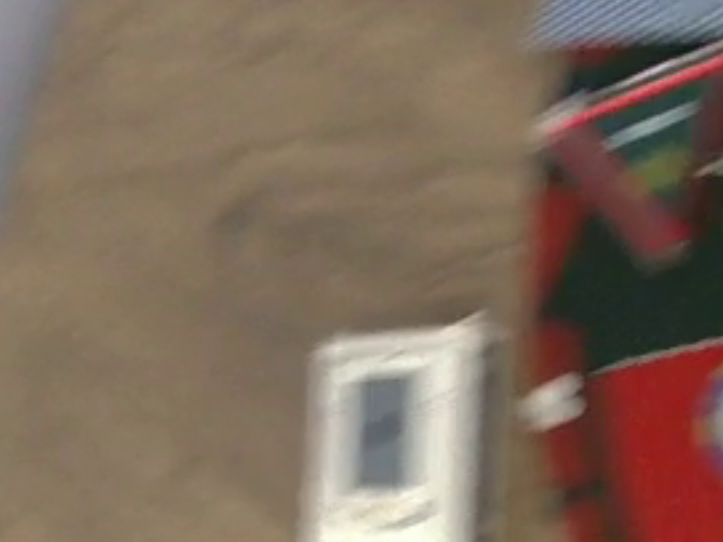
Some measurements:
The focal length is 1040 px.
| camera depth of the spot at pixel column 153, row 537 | 17.8 inches |
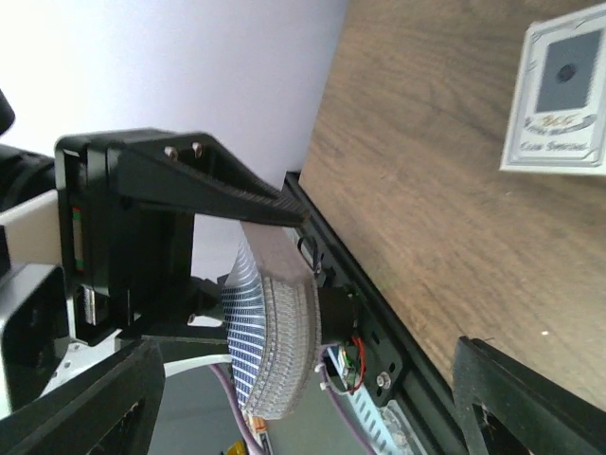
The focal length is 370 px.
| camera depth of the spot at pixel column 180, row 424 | 103.8 inches |
